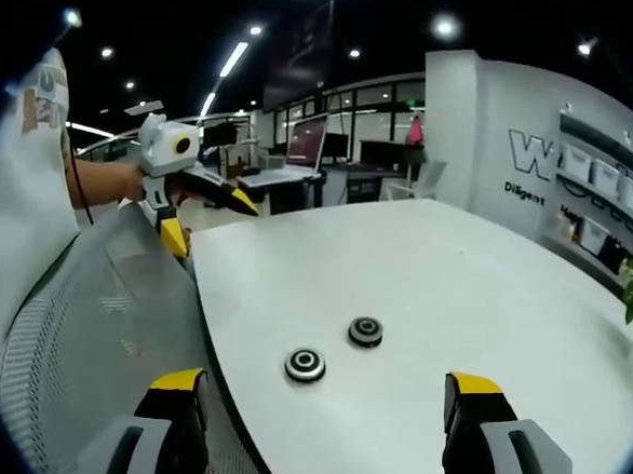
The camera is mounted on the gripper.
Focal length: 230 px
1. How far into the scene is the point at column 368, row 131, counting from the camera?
3491 millimetres.
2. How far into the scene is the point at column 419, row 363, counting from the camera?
223 millimetres.
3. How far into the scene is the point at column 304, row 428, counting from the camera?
155 millimetres.
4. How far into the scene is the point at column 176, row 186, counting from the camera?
283 millimetres.
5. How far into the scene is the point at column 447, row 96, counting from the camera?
1722 millimetres.
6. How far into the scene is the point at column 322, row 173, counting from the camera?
886 millimetres.
